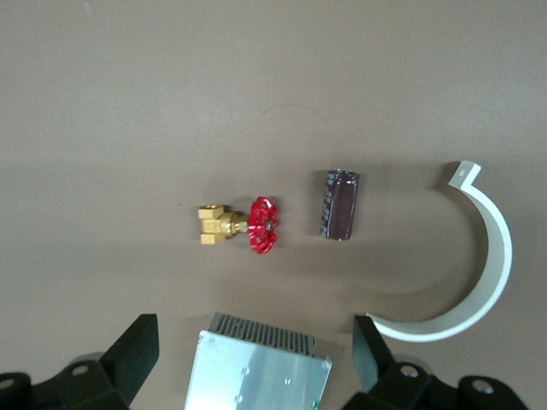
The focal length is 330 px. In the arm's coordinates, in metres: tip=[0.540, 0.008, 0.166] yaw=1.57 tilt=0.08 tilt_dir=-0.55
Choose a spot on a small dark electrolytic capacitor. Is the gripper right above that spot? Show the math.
Small dark electrolytic capacitor: at (343, 183)
Going straight down, the gripper lands at: (271, 252)
Error right in the image ≈ 0.065 m
Error up in the image ≈ 0.062 m
Image right, in the arm's axes = (cos(yaw), sin(yaw)) = (cos(1.57), sin(1.57)) = (0.001, 1.000)
Image up, in the arm's axes = (-sin(yaw), cos(yaw)) = (-1.000, 0.001)
Move = error right * image right + error up * image up = 0.065 * (0.001, 1.000) + 0.062 * (-1.000, 0.001) = (-0.062, 0.065) m
Target = tip + move = (0.540, 0.008) + (-0.062, 0.065) = (0.478, 0.073) m
Length of the move = sqrt((-0.062)^2 + 0.065^2) = 0.090 m
Lined up (within 0.02 m)? 0.090 >= 0.02, so no
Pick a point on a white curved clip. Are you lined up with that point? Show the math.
White curved clip: at (458, 319)
Going straight down, the gripper lands at: (271, 252)
Error right in the image ≈ 0.180 m
Error up in the image ≈ -0.074 m
Image right, in the arm's axes = (cos(yaw), sin(yaw)) = (cos(1.57), sin(1.57)) = (0.001, 1.000)
Image up, in the arm's axes = (-sin(yaw), cos(yaw)) = (-1.000, 0.001)
Move = error right * image right + error up * image up = 0.180 * (0.001, 1.000) + (-0.074) * (-1.000, 0.001) = (0.074, 0.180) m
Target = tip + move = (0.540, 0.008) + (0.074, 0.180) = (0.614, 0.188) m
Length of the move = sqrt(0.074^2 + 0.180^2) = 0.195 m
Lined up (within 0.02 m)? 0.195 >= 0.02, so no
